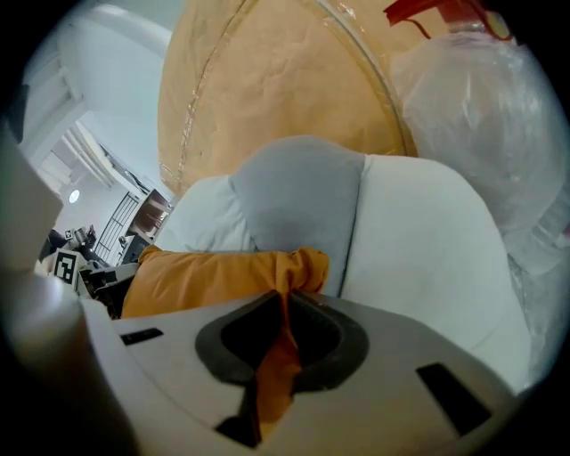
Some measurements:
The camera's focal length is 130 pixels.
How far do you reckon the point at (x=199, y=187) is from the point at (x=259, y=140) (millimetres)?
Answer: 279 mm
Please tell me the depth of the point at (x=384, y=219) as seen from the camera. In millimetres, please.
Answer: 134 mm
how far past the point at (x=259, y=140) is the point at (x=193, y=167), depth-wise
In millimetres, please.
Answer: 259 mm
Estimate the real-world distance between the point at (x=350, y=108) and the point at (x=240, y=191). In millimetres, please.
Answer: 340 mm
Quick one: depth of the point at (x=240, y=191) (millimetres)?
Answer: 253 mm
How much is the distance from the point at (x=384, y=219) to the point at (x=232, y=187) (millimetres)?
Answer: 267 mm
